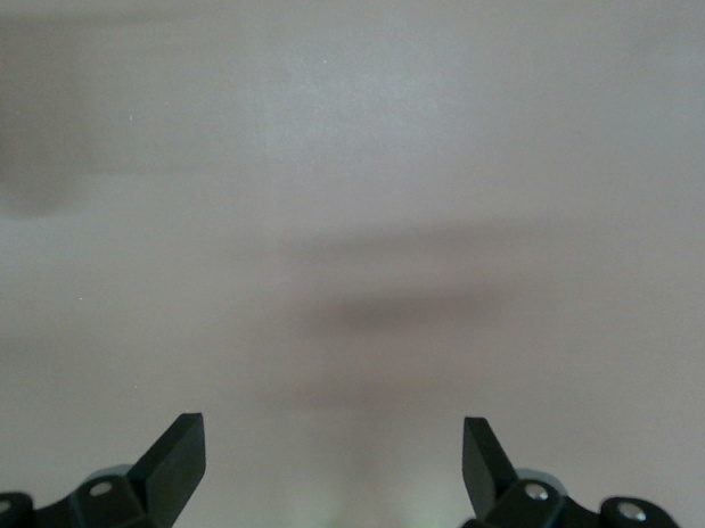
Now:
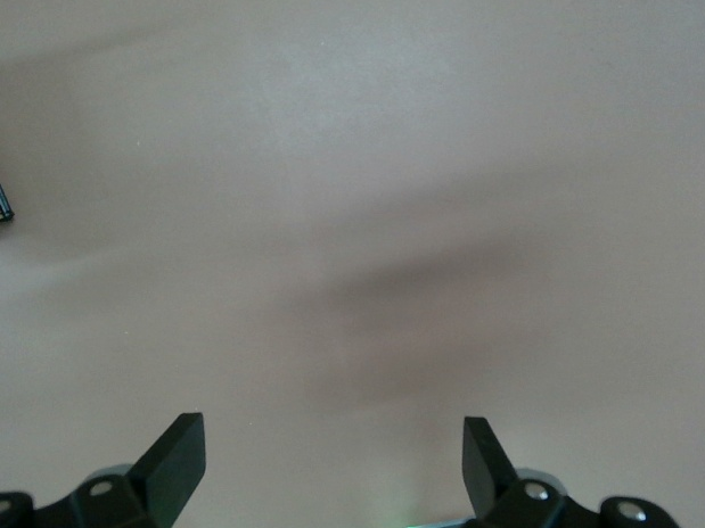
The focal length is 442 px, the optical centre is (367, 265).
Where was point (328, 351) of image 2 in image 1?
[277, 351]
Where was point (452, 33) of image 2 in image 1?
[445, 77]
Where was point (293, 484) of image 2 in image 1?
[219, 477]
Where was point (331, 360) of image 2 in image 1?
[279, 360]
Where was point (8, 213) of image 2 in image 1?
out of view
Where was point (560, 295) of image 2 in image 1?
[505, 335]
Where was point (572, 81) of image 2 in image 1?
[545, 141]
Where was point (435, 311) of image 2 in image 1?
[386, 330]
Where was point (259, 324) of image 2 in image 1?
[214, 314]
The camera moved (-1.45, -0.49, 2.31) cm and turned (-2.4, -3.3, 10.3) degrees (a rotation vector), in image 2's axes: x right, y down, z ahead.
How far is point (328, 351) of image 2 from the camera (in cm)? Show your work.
Match in image 1: (277, 351)
Lens distortion: small
Corrected for the turn = (277, 351) rotated by (2.4, 3.3, -10.3) degrees = (319, 343)
Shift in x = 319 − 328 = -9 px, too small to triangulate
Depth by eye ≈ 57.4 cm
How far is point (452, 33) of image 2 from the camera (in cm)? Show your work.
Match in image 1: (445, 77)
Lens distortion: small
Corrected for the turn = (445, 77) rotated by (2.4, 3.3, -10.3) degrees = (435, 39)
Shift in x = 435 − 452 = -17 px
Pixels from centre = 435 − 367 = 68 px
Depth = (focal length × move right − pixels from centre × move ahead) / shift = (442 × (-1.45) − 68 × 2.31) / (-17) = (-640.9 − 157.08) / (-17) = -797.98 / (-17) = 46.9 cm
